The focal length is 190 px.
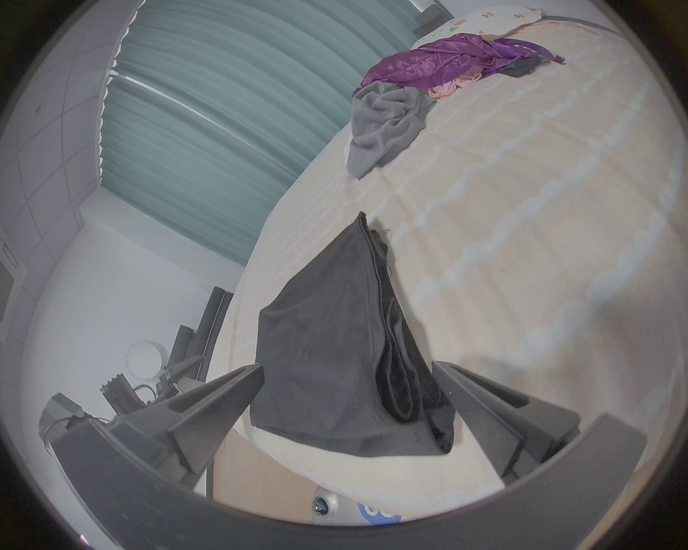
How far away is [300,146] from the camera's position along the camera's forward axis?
52.12 inches

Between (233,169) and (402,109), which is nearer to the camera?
(402,109)

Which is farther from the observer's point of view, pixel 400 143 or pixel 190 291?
pixel 190 291

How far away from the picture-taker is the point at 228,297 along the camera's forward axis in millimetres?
2217

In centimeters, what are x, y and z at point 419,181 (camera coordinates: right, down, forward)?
(9.6, -12.0, 21.1)

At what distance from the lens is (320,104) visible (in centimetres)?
106.8

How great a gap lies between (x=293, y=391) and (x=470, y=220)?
258mm

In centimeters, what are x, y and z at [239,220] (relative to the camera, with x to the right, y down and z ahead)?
(-119.3, -62.8, 190.0)

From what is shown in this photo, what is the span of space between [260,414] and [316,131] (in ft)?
5.54

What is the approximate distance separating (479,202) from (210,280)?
8.948 feet

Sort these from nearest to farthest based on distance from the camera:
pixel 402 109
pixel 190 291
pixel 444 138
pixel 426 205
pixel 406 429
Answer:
pixel 406 429 < pixel 426 205 < pixel 444 138 < pixel 402 109 < pixel 190 291

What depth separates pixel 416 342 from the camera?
13.5 centimetres

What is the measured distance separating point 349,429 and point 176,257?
2772 millimetres

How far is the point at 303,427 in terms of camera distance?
0.16 meters

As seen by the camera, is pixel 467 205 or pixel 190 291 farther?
pixel 190 291

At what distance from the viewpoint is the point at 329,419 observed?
0.14m

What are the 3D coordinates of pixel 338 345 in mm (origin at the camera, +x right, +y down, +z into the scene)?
(-5, 68, 175)

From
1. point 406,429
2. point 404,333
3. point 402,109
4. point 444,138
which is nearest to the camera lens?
point 406,429

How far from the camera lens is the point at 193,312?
198.6cm

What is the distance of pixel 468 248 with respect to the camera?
13.1 cm

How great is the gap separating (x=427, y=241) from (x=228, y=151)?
74.35 inches

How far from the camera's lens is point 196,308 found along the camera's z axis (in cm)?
203.8

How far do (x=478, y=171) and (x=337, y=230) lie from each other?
8.97 inches
